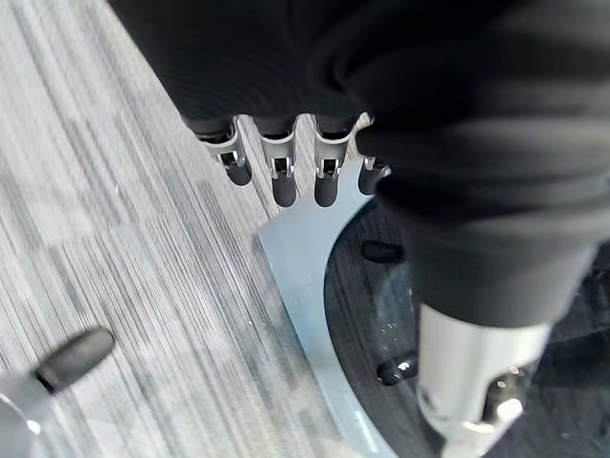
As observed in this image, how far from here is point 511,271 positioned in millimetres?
61

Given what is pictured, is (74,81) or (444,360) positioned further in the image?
(74,81)

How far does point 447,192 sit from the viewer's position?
0.060 meters

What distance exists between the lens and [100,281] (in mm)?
516

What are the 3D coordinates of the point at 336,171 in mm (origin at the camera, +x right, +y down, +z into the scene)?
(14, -42, 165)

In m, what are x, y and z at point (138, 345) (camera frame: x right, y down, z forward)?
(-0.308, 0.177, 0.532)

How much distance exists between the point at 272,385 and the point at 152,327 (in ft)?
0.891

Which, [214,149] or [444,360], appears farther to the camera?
[214,149]

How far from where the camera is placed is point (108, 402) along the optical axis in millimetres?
502

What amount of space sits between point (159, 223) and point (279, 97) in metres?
0.570

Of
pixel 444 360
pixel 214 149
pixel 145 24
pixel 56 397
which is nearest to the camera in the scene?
pixel 145 24

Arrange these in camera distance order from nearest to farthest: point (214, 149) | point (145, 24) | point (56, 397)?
1. point (145, 24)
2. point (214, 149)
3. point (56, 397)

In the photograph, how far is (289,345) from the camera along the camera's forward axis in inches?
26.39

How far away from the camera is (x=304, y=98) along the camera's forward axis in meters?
0.075

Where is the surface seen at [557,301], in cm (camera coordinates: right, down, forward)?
(5.4, 1.2, 6.6)

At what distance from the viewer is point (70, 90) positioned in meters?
0.526

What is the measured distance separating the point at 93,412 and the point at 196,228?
0.354 meters

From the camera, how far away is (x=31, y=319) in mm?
468

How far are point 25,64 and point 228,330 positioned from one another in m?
0.588

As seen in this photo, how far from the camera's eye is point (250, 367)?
2.030 ft

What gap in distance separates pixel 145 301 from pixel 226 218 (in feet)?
0.720

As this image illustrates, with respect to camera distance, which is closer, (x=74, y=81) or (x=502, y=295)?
(x=502, y=295)

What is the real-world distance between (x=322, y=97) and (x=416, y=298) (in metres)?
0.058
